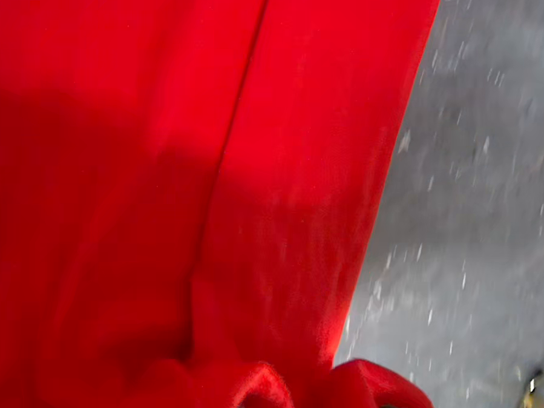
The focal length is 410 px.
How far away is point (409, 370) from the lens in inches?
13.05

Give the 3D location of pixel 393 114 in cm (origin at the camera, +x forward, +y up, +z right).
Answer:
(23.5, 4.6, 6.4)

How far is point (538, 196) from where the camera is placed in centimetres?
44.0

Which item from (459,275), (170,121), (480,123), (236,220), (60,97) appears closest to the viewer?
(60,97)

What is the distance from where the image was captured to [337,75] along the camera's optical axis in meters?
0.198

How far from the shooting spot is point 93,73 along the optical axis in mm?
124

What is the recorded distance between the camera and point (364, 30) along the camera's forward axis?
0.202 meters

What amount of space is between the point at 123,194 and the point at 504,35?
309 mm

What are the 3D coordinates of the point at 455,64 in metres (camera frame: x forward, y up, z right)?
(0.287, 0.086, 0.117)

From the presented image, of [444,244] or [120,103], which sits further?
[444,244]

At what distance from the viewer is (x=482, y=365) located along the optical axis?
17.00 inches

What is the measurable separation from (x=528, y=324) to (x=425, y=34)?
1.305 ft

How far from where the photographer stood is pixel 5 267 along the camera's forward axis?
0.116 metres

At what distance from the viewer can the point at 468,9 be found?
0.283 meters

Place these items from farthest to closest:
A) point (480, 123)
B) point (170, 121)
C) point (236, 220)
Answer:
point (480, 123)
point (236, 220)
point (170, 121)

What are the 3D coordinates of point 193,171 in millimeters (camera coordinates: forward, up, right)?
(155, 12, -31)

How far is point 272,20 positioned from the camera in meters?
0.167

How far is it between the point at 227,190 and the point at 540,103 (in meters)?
0.348

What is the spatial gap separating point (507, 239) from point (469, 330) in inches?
3.39

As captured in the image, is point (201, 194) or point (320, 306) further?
point (320, 306)

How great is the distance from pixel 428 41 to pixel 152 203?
199mm

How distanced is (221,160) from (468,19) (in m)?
0.213

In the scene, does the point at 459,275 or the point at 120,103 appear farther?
the point at 459,275
